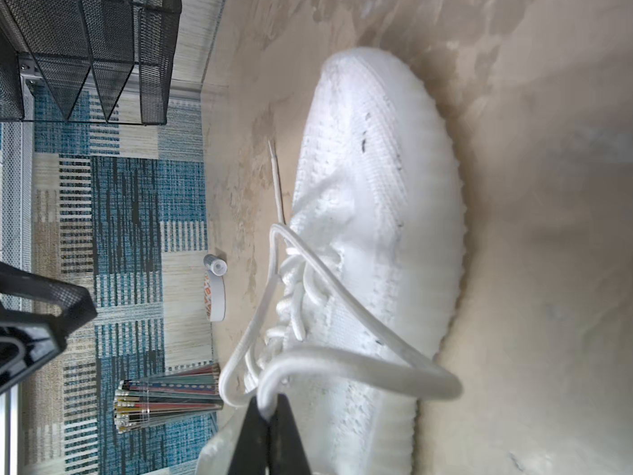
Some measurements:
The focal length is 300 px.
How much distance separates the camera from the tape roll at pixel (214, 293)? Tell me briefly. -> About 51.2 cm.
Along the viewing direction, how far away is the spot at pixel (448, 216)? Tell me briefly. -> 12.2 cm.
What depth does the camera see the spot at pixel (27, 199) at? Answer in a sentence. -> That's 52.5 cm.
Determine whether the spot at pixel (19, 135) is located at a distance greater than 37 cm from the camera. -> Yes.
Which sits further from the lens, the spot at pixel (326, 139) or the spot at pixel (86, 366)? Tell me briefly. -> Farther: the spot at pixel (86, 366)
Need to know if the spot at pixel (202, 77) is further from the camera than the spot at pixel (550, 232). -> Yes.
